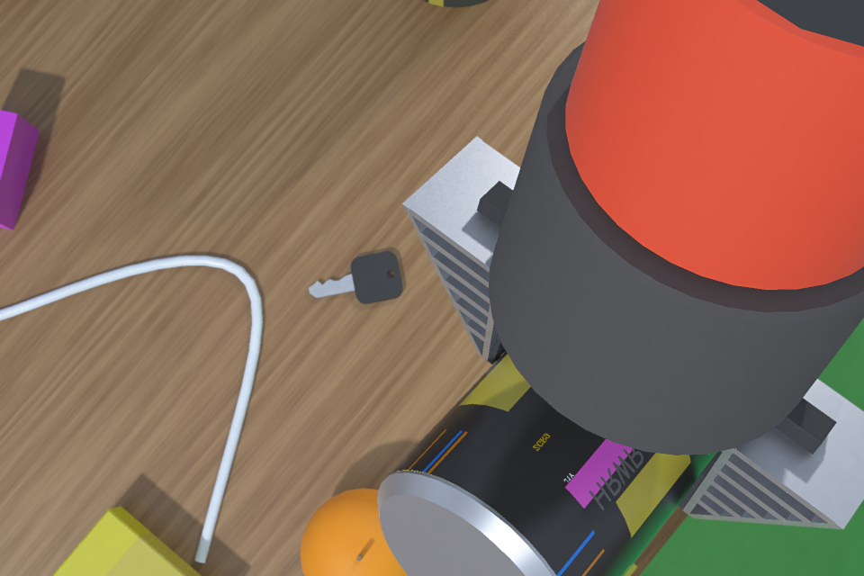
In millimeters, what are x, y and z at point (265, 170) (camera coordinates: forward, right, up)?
(715, -86, 61)

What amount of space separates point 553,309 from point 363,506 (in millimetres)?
367

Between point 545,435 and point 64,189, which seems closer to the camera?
point 545,435

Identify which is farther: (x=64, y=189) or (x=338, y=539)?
(x=64, y=189)

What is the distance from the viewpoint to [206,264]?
2.313 ft

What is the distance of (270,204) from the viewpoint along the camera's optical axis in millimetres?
713

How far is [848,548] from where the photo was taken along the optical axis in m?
0.943

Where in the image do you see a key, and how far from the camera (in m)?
(366, 280), 0.705 m

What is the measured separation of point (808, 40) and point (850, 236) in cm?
5.5

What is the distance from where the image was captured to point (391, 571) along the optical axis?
2.101ft

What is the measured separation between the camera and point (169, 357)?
2.311 ft

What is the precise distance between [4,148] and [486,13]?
0.255 meters

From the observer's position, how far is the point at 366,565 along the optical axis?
0.637 metres

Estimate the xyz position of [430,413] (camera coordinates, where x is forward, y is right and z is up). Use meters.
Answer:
(0.701, -0.001, -0.064)

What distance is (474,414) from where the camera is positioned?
36.8 cm

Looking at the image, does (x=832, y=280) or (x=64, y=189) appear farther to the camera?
(x=64, y=189)

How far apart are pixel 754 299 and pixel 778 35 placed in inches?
2.71

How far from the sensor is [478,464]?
351 mm
